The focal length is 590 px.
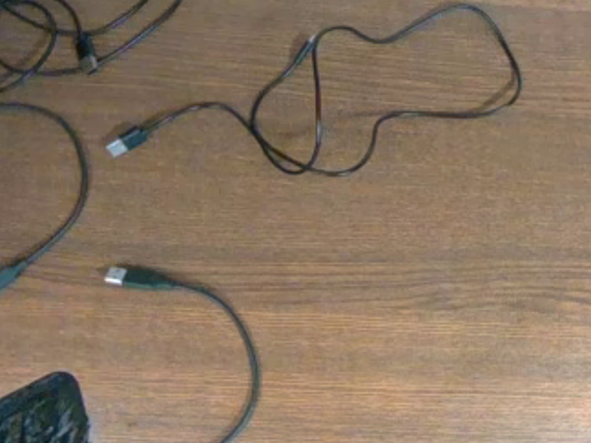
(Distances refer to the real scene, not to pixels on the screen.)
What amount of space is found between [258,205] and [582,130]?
283mm

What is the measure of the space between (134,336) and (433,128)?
0.934 feet

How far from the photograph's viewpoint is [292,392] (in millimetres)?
445

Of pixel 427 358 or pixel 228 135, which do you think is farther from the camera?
pixel 228 135

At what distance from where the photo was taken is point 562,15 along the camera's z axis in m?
0.504

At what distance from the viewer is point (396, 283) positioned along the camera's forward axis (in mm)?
459

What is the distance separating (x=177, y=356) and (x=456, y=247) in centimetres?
22.8

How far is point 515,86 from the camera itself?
491mm

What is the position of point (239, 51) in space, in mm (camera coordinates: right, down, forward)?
(-46, -144, 508)

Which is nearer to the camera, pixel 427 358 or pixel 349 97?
pixel 427 358

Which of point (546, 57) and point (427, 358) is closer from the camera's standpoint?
point (427, 358)

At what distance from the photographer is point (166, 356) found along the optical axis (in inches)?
17.94

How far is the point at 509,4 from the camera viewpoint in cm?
50.9

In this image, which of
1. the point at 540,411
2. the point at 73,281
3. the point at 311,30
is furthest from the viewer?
the point at 311,30

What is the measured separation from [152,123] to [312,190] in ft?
0.463

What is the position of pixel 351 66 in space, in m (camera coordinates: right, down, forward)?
(0.048, -0.133, 0.501)

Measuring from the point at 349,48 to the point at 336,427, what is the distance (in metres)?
0.308

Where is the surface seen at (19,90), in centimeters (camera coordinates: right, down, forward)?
(-22.0, -10.7, 50.8)

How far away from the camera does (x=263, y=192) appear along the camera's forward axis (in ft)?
1.575

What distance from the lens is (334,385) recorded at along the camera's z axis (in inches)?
17.51

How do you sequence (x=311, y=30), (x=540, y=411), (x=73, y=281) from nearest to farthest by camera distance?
(x=540, y=411) → (x=73, y=281) → (x=311, y=30)

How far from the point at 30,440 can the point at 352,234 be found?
39.2 cm

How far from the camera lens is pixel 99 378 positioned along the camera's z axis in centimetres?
45.5
